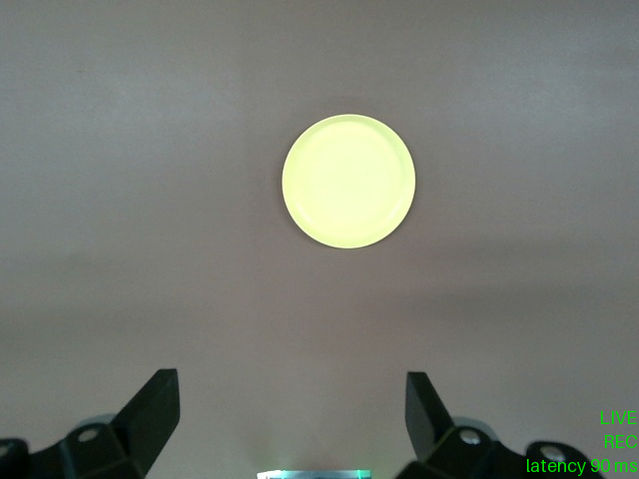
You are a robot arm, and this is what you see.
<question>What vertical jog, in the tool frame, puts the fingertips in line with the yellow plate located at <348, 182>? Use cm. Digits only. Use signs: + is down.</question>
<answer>-9.8</answer>
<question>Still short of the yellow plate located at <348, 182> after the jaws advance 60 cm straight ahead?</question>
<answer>Nope</answer>
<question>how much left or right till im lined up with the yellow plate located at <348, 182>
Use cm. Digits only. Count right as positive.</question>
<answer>5.2</answer>
